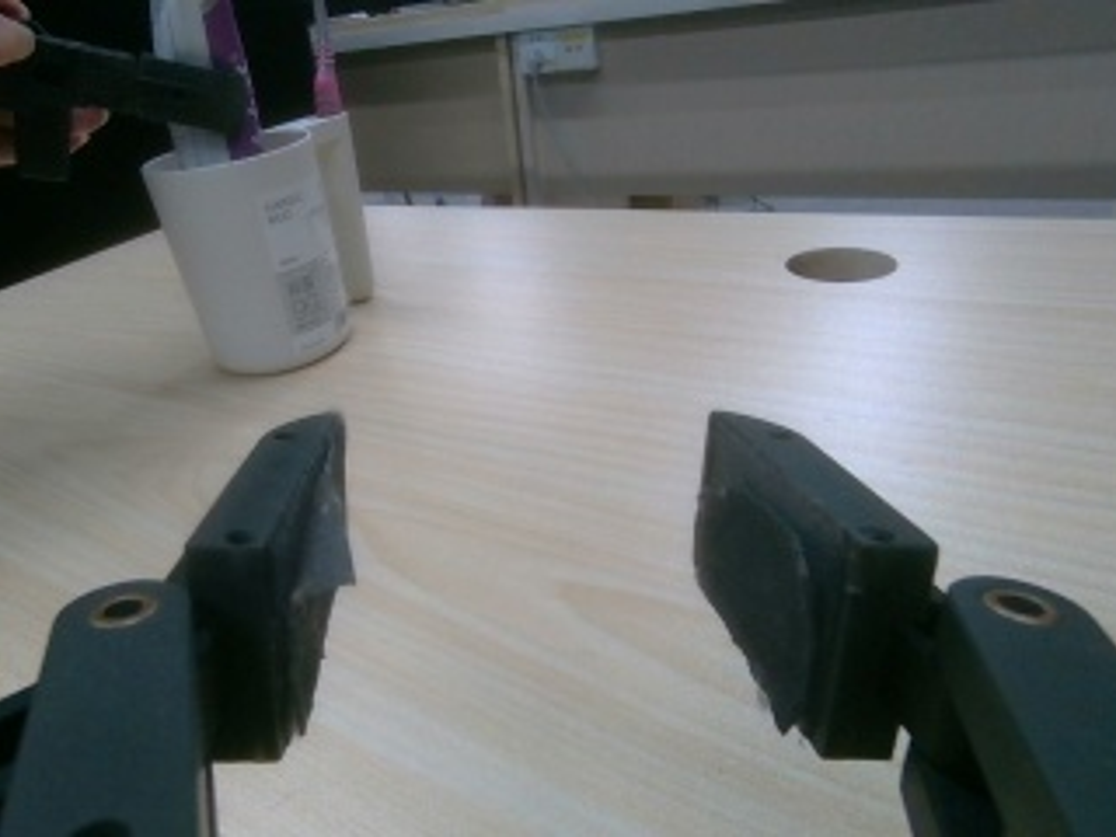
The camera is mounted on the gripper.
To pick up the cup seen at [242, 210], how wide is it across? 2.7 inches
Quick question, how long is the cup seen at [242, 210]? 3.7 inches
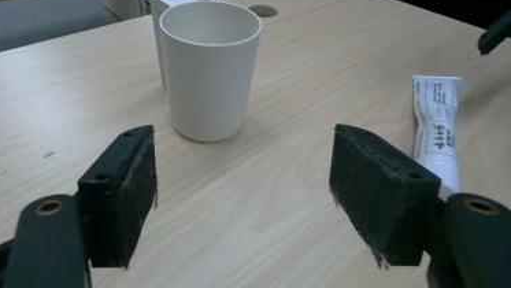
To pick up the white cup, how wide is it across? 2.8 inches
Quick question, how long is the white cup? 4.5 inches
